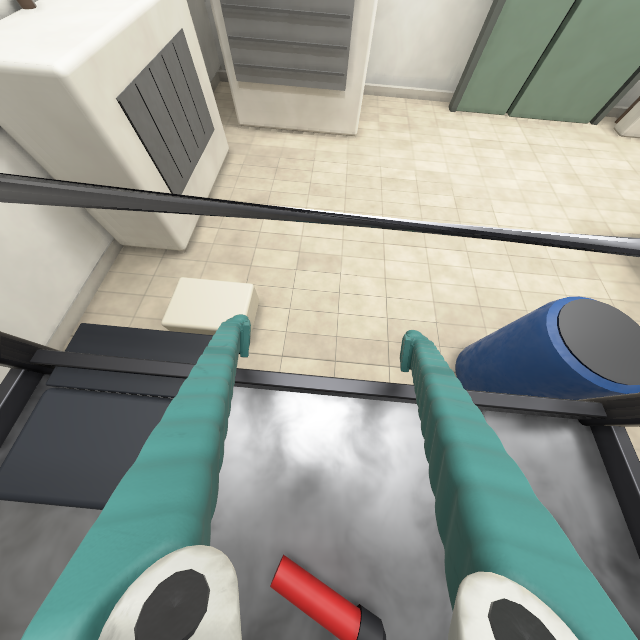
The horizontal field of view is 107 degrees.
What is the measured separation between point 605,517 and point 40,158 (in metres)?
2.06

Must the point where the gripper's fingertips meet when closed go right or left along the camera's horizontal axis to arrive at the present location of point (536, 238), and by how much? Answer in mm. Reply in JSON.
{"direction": "right", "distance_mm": 110}

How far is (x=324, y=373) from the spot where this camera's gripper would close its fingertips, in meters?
1.01

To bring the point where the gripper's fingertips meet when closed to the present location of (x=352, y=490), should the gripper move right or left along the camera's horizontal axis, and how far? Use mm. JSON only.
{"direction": "right", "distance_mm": 33}

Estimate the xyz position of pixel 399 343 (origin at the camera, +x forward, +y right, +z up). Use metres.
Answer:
(1.366, 0.464, -0.137)

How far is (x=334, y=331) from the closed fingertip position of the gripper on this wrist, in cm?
108.4

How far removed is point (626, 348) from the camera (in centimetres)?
76.6

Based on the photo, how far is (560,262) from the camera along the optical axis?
66.10 inches

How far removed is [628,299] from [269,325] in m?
2.37

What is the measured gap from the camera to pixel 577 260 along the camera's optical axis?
1.69m

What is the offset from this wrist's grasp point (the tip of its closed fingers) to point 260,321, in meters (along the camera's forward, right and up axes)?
(1.091, -0.361, 0.017)

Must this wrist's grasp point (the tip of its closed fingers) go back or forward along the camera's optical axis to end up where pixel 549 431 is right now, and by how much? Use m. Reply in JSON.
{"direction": "forward", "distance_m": 0.027}

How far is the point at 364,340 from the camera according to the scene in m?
1.36

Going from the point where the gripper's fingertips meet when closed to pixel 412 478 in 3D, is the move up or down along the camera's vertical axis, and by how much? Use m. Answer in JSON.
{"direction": "down", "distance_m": 0.176}

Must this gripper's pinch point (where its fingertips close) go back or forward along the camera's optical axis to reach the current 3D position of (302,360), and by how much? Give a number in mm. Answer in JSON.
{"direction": "forward", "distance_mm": 999}

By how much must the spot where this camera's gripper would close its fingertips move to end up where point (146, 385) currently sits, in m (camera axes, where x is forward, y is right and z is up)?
(0.003, -0.233, -0.059)

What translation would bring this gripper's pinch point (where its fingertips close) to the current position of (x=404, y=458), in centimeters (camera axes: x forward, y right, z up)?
(0.6, 10.4, -15.6)

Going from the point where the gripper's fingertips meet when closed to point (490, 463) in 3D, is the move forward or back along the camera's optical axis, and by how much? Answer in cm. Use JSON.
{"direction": "back", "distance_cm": 22.4}

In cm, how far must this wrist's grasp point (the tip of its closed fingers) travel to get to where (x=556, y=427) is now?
35.2

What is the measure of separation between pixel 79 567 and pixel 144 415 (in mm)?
310
